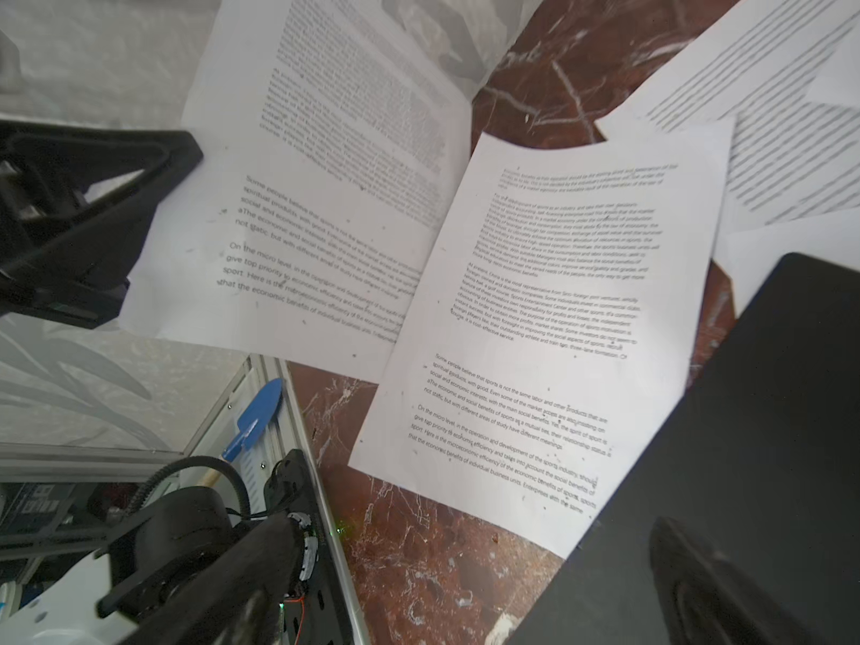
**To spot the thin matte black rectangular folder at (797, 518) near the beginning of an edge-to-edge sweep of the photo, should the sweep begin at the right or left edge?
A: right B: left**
A

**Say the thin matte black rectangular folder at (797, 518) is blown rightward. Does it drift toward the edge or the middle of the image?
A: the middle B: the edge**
B

